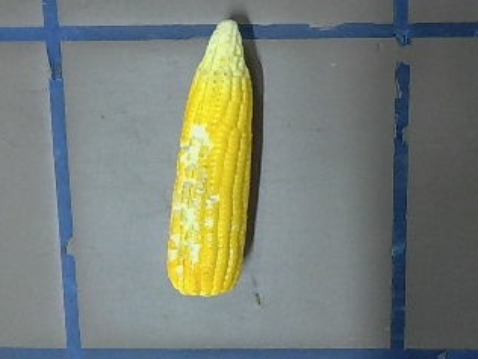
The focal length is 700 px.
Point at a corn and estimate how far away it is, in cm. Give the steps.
Position in the image: (212, 184)
Endpoints: (202, 294), (224, 22)
Size in pixels = √((224 − 202)² + (294 − 22)²) = 273 px
Physical size ≈ 18.4 cm
Depth = focal length × physical size ÷ size in pixels = 700 × 18.4 ÷ 273 = 47.2 cm
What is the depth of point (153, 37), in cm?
47.5
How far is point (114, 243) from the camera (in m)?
0.504
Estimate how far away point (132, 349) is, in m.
0.520
